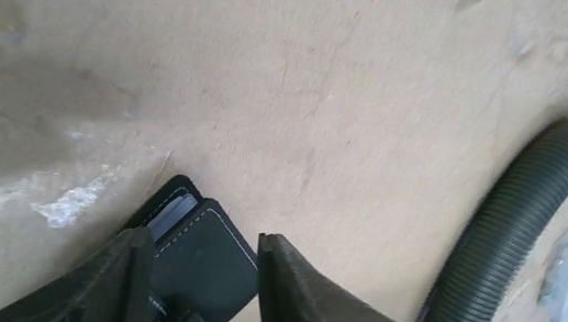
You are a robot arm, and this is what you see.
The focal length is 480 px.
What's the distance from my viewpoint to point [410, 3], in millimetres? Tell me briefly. The camera is separated from point [410, 3] by 253 mm.
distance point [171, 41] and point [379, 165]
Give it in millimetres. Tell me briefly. Between point [171, 41] and point [379, 165], the distance is 164 mm.
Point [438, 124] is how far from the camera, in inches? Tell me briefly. Looking through the camera, point [438, 124] is about 12.6 in away.
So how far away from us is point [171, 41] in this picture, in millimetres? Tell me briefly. Along the camera's viewing axis, point [171, 41] is 171 mm out.
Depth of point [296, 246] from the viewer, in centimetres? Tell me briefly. From where the picture was taken, point [296, 246] is about 27.0 cm away.
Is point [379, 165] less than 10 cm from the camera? no
